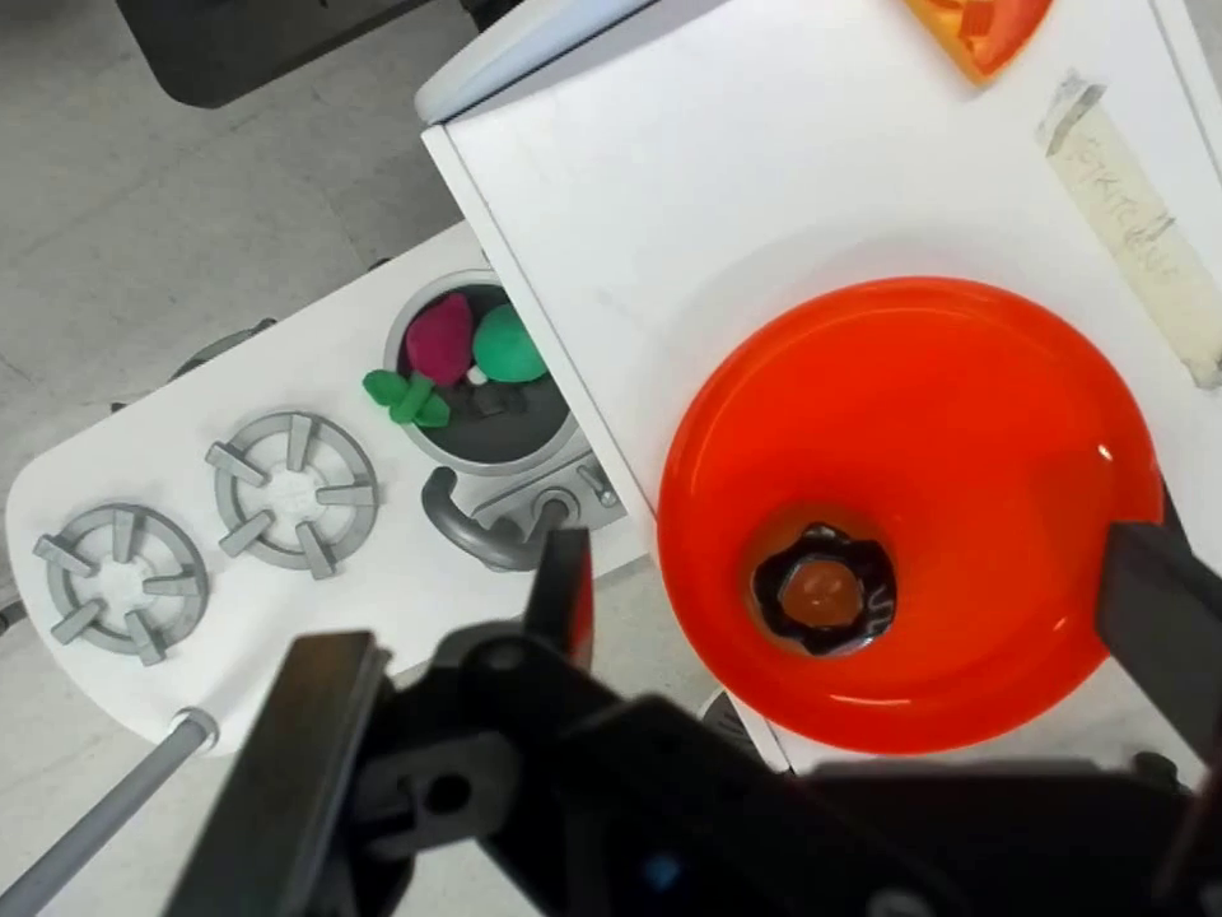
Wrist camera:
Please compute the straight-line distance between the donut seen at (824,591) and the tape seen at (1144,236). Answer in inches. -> 6.8 in
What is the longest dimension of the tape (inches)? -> 4.8 in
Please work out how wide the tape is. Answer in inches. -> 1.0 in
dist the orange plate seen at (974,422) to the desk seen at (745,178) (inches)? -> 4.9 in
